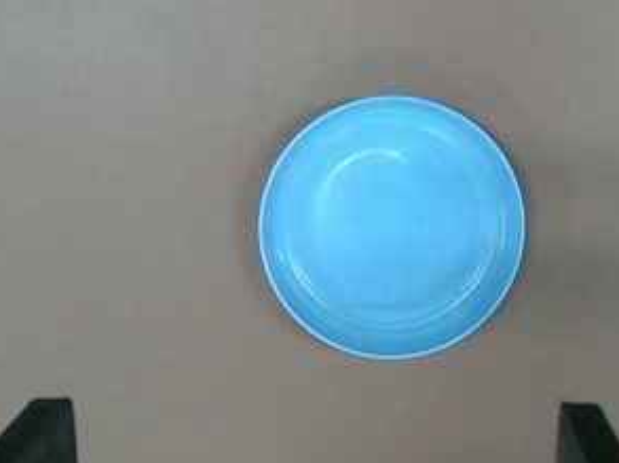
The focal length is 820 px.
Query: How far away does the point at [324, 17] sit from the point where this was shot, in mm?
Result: approximately 613 millimeters
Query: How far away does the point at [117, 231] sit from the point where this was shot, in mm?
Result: approximately 650 millimeters
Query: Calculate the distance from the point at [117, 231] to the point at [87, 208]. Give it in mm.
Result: approximately 29 millimeters
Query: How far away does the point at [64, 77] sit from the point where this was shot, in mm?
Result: approximately 630 millimeters
